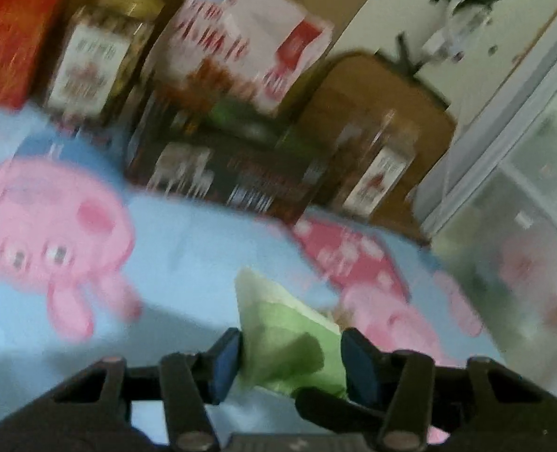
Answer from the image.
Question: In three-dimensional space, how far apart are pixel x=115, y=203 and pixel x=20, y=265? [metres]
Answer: The Euclidean distance from pixel x=115, y=203 to pixel x=20, y=265 measures 0.105 m.

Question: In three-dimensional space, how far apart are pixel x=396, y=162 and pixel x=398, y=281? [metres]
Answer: The Euclidean distance from pixel x=396, y=162 to pixel x=398, y=281 measures 0.167 m.

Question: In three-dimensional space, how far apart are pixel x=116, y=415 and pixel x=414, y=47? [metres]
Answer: The Euclidean distance from pixel x=116, y=415 to pixel x=414, y=47 measures 0.647 m.

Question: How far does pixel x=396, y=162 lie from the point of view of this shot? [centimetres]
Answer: Pixel x=396, y=162 lies at roughly 46.7 cm from the camera.

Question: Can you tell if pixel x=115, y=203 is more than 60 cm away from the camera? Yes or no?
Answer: no

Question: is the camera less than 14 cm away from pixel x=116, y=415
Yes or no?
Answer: yes

